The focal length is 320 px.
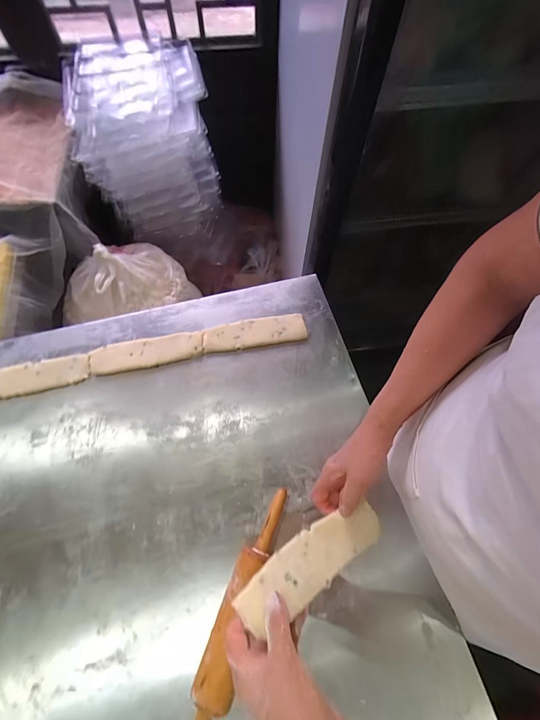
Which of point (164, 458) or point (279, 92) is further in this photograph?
point (279, 92)

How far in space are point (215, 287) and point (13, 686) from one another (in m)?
1.018

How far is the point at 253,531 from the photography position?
484 millimetres

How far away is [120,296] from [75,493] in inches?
17.88

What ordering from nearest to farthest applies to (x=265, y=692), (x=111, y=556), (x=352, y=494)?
1. (x=265, y=692)
2. (x=352, y=494)
3. (x=111, y=556)

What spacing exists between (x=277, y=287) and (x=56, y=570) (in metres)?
0.601

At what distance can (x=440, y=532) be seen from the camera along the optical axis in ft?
1.107

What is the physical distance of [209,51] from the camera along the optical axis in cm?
83.1

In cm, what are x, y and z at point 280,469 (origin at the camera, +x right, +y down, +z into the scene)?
(1.7, 18.0, 52.9)

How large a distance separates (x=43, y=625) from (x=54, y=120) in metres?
1.087

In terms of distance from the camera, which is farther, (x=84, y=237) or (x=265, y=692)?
(x=84, y=237)

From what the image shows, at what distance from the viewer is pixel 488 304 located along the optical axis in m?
0.346

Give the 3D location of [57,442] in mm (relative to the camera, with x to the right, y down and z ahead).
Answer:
(-358, 139, 540)

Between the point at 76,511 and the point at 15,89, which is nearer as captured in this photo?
the point at 76,511

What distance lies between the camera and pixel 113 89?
0.765 metres

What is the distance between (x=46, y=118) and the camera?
84.7 cm

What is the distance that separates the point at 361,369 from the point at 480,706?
0.946 m

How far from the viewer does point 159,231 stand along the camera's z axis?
0.947 m

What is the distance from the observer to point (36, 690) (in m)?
0.414

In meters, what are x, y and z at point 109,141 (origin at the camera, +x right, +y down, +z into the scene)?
(-0.367, -0.501, 0.736)

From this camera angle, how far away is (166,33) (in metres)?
0.809

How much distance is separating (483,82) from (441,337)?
47.9 cm

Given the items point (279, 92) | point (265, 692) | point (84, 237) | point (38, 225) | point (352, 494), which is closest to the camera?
point (265, 692)
